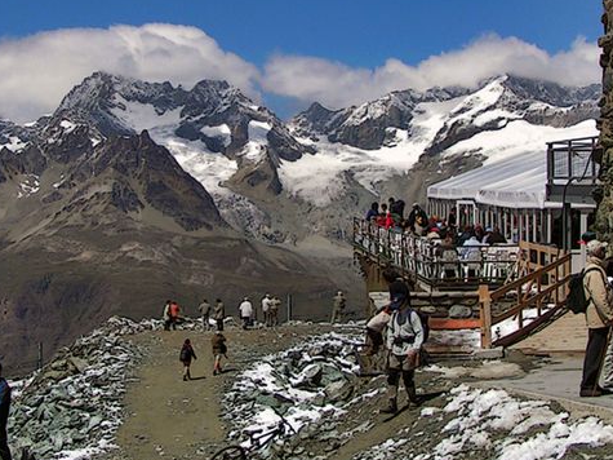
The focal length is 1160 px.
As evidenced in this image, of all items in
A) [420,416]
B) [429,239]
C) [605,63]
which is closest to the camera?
[420,416]

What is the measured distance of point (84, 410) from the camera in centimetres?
2834

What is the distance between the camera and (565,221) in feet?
98.5

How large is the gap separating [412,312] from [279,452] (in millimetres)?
3383

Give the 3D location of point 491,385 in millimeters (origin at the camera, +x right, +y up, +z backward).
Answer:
(2598, -2186, -16516)

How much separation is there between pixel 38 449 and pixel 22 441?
173cm

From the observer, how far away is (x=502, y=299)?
1055 inches

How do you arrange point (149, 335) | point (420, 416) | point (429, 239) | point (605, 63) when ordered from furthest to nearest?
point (149, 335)
point (429, 239)
point (605, 63)
point (420, 416)

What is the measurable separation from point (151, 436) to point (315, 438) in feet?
29.2

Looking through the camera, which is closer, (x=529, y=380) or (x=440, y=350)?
(x=529, y=380)

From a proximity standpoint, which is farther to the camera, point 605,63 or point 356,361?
point 356,361

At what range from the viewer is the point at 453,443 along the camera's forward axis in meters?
13.6

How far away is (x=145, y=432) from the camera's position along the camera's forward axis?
2586cm

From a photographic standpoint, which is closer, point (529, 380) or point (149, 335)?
point (529, 380)

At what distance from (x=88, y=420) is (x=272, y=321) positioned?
21.3 m

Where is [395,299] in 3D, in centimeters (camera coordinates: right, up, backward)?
(119, -92, -1561)

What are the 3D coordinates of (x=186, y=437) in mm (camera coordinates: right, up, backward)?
(-2571, -4424, -24974)

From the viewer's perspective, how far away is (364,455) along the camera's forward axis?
49.1 ft

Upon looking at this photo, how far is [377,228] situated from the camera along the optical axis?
3998 centimetres

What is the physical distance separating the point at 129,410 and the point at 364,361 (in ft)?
25.1

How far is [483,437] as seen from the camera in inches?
522

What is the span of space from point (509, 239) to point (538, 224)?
2.10 metres

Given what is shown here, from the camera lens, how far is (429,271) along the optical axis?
29.5 m
